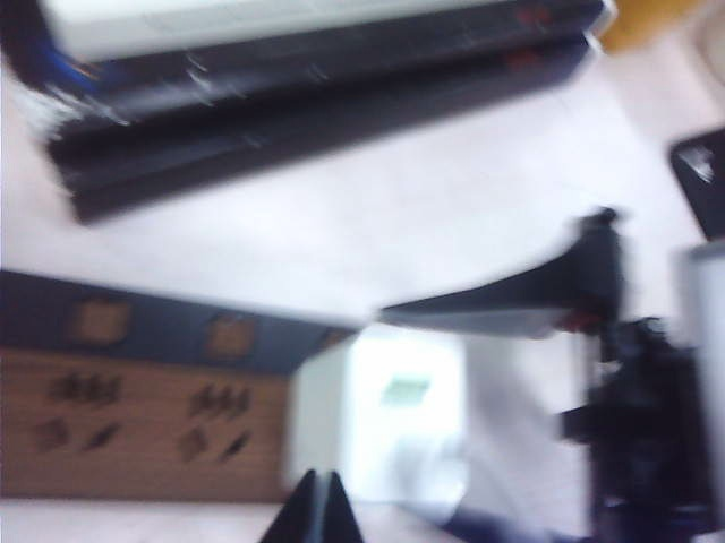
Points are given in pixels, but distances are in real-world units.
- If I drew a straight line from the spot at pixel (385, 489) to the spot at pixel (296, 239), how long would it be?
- 0.132 meters
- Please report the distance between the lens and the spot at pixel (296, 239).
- 0.239 meters
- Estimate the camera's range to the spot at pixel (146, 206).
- 0.218 meters
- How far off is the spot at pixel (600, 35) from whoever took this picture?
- 0.336 meters
